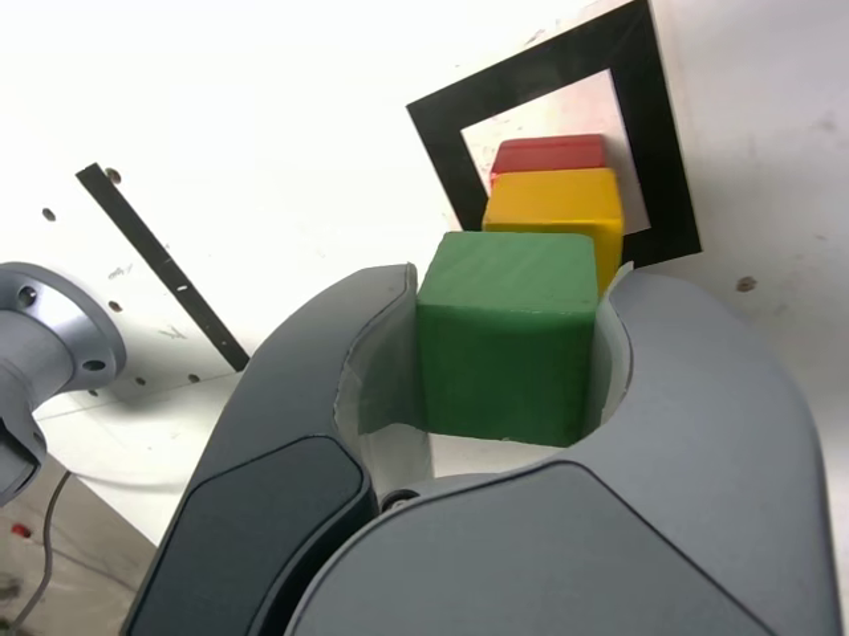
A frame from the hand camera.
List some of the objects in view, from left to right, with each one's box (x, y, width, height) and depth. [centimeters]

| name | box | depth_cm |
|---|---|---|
| yellow cube | [483, 168, 140, 126] | 15.7 |
| red cube | [491, 134, 115, 50] | 19.6 |

